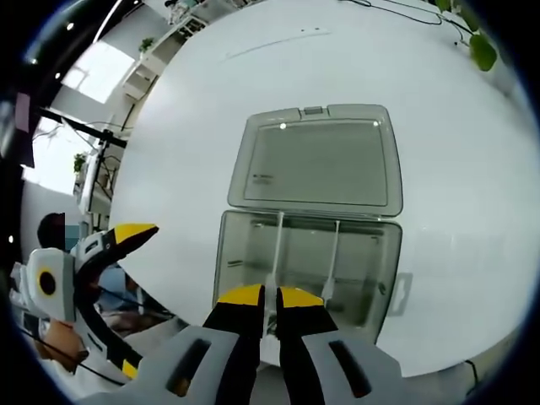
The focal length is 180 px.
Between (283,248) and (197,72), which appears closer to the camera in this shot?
(283,248)

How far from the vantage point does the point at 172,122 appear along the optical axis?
1.152 ft

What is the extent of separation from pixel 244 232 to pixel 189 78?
1.604 ft

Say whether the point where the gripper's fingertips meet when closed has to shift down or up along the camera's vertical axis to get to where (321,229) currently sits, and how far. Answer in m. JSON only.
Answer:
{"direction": "up", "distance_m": 0.039}

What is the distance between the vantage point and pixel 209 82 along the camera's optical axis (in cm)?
32.4

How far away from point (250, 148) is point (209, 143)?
4.52 inches

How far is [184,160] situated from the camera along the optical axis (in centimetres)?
29.3

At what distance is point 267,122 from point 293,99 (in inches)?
2.73

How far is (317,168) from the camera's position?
0.164 metres

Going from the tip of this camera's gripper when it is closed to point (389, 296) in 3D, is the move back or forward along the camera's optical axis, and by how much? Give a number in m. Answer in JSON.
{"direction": "back", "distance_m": 0.026}

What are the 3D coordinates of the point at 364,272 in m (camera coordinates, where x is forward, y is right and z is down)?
(0.149, 0.093, 0.064)

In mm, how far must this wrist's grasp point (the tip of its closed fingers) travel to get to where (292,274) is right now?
58

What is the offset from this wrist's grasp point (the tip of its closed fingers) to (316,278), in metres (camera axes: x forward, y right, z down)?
(0.043, 0.043, 0.012)

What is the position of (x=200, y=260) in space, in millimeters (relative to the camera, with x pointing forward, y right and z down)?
(236, -101, 78)

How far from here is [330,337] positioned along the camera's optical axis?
0.168 feet

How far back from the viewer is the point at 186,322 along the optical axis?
232mm

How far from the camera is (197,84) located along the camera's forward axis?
0.347 m

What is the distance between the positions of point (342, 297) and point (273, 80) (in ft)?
1.050

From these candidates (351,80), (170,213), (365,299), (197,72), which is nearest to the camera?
(365,299)

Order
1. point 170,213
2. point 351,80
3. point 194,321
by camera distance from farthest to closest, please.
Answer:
point 170,213, point 194,321, point 351,80

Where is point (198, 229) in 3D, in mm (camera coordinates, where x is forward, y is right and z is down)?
(247, -106, 34)

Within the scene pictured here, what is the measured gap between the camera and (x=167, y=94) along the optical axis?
425 mm

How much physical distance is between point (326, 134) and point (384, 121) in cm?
6.5

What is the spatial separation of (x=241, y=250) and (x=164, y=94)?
595 millimetres

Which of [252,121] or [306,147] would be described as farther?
[252,121]

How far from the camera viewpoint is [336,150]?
6.29 inches

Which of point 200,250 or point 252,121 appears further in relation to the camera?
point 200,250
